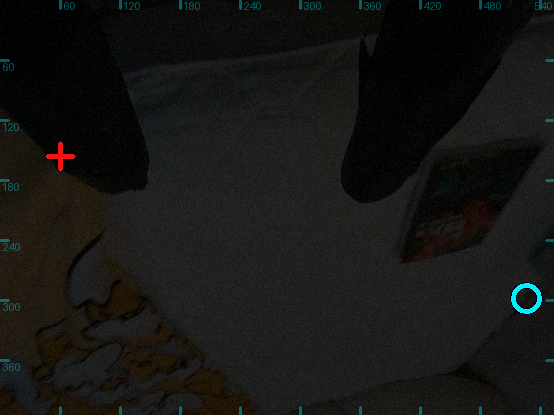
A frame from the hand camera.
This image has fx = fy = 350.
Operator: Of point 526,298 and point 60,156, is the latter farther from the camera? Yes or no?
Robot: No
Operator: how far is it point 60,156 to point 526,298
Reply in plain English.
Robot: The distance separating point 60,156 and point 526,298 is roughly 100.8 centimetres.
